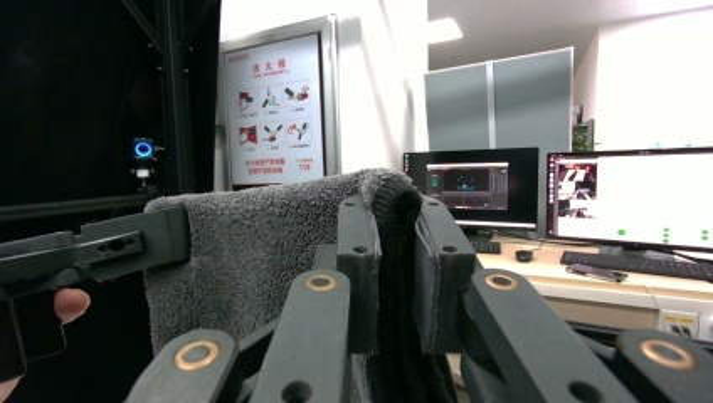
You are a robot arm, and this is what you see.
[request] closest to cam between the towel at (253, 244) and point (396, 71)?
[reply] Comparing how far the towel at (253, 244) and point (396, 71) are from the camera, the nearer is the towel at (253, 244).
[request] Does the camera see point (305, 301) at a greater distance than point (458, 168)? Answer yes or no.
[reply] No
[request] What's the camera depth reading for point (278, 251) in feet?
[reply] The distance from the camera to point (278, 251) is 0.5 feet.
[request] Order point (137, 126) and point (31, 209) by distance to the camera: which is closest?
[reply] In the depth comparison of point (137, 126) and point (31, 209), the closer one is point (31, 209).
[request] How far away from the viewer does point (602, 73) sit in feet?
[reply] Relative to the camera, point (602, 73) sits at a depth of 11.6 feet.
[request] Tell me how far it is between point (305, 301) and the towel at (253, 244). (Unit: feet)
[reply] As the crow flies, point (305, 301) to the towel at (253, 244) is 0.3 feet.
